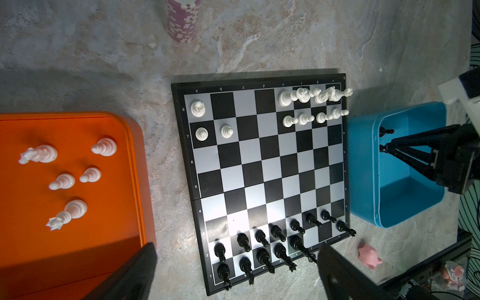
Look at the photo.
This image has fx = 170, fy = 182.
<question>If the pink pig figurine gets towed away from the middle of the image, which side goes last, right or left?</question>
<answer>left</answer>
<question>If this photo were rotated 90 degrees clockwise, would the pink pig figurine end up nearer the bottom or top?</question>
<answer>bottom</answer>
